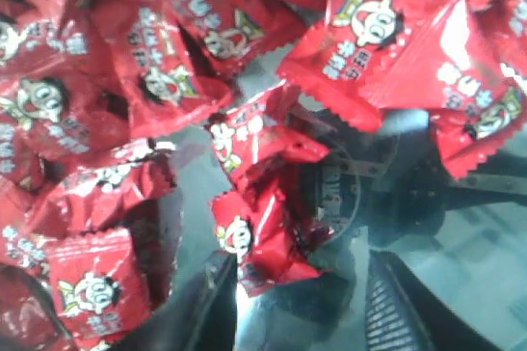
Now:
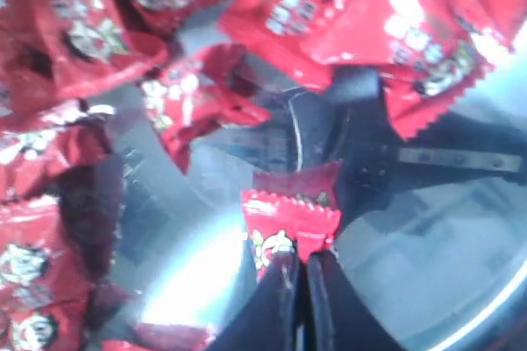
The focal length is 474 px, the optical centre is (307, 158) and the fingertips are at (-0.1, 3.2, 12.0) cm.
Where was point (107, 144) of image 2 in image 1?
[172, 179]
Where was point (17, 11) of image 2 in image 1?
[96, 57]
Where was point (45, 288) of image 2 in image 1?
[115, 316]
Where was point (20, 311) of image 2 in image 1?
[90, 339]
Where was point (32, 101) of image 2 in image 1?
[107, 139]
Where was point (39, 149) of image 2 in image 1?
[115, 183]
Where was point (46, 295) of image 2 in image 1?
[115, 323]
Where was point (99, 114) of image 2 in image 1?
[163, 150]
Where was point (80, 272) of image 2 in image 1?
[144, 301]
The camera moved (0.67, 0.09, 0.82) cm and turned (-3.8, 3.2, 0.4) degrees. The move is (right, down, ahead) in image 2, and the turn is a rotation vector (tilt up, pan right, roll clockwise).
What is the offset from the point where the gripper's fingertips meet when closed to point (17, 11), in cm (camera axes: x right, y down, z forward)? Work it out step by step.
Match in image 1: (96, 57)
Lens distortion: small
Without the rotation = (96, 57) rotated by (3.8, -3.2, -0.4) degrees = (59, 22)
Disparity in x = 59 - 17 = 42 px
Pixels from centre = 59 - 307 = -248 px
Depth = (focal length × move right - pixels from centre × move ahead) / disparity = (474 × 0.67 - (-248) × 0.82) / 42 = (317.58 - (-203.36)) / 42 = 520.94 / 42 = 12.4 cm
Right of the camera = (x - centre x) × depth / focal length = (17 - 307) × 12.4 / 474 = -7.6 cm
Down from the camera = (y - centre y) × depth / focal length = (11 - 158) × 12.4 / 474 = -3.8 cm
From the fingertips = (right, down, depth) - fingertips = (-7.6, -3.8, 12.4) - (-0.1, 3.2, 12.0) = (-7.5, -7.0, 0.4) cm
Is that point where the fingertips would close? no
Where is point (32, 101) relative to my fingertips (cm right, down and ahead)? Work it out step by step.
Match in image 1: (107, 139)
Lens distortion: small
Without the rotation = (107, 139) rotated by (3.8, -3.2, -0.4) degrees = (74, 108)
Disparity in x = 74 - 32 = 42 px
Pixels from centre = 74 - 307 = -233 px
Depth = (focal length × move right - pixels from centre × move ahead) / disparity = (474 × 0.67 - (-233) × 0.82) / 42 = (317.58 - (-191.06)) / 42 = 508.64 / 42 = 12.1 cm
Right of the camera = (x - centre x) × depth / focal length = (32 - 307) × 12.1 / 474 = -7.0 cm
Down from the camera = (y - centre y) × depth / focal length = (101 - 158) × 12.1 / 474 = -1.5 cm
From the fingertips = (right, down, depth) - fingertips = (-7.0, -1.5, 12.1) - (-0.1, 3.2, 12.0) = (-6.9, -4.7, 0.1) cm
Is that point where the fingertips would close? no
